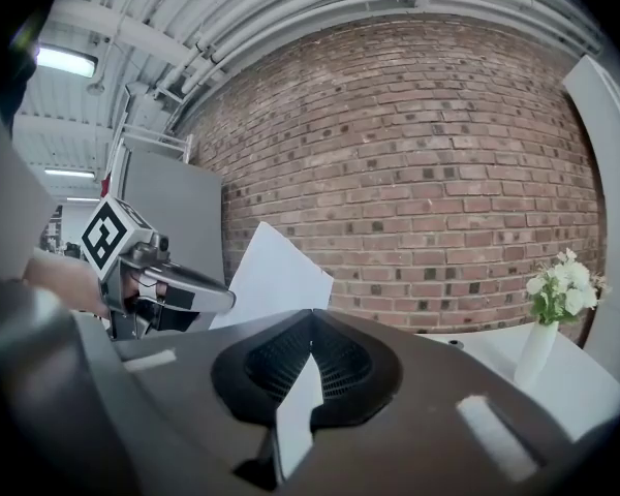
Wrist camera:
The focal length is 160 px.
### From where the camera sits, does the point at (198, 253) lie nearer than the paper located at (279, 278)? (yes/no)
No.

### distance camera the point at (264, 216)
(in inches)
29.1 in.

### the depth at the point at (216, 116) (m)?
About 0.901 m from the camera.

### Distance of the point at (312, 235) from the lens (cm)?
Its depth is about 63.5 cm.

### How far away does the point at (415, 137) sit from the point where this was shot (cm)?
The depth is 41.9 cm.

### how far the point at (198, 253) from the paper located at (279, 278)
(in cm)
Roughly 69.6 cm in a straight line.

